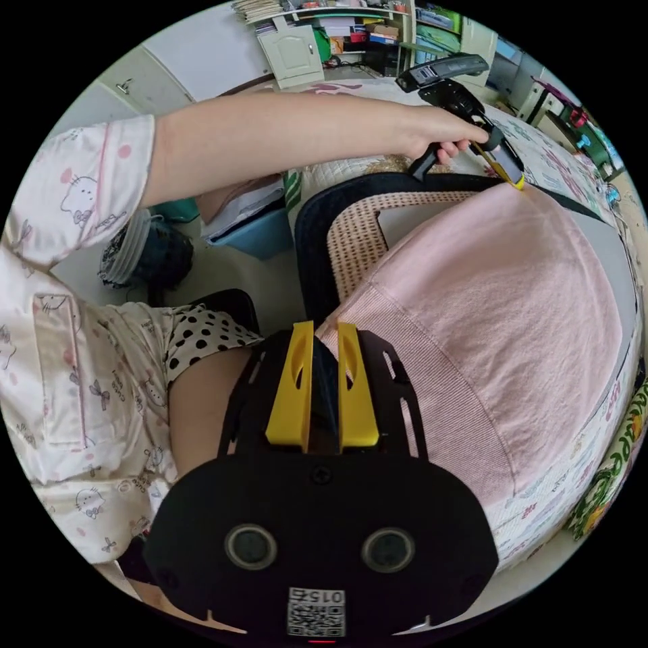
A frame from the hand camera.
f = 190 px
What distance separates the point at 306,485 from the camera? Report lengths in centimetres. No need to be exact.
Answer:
4
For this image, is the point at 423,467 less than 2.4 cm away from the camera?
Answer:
no
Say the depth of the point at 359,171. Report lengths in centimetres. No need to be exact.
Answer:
15
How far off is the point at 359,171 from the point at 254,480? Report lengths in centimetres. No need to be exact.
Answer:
23
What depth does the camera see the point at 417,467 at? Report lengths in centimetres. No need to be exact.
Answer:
4
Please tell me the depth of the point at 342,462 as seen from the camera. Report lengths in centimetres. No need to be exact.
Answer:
5
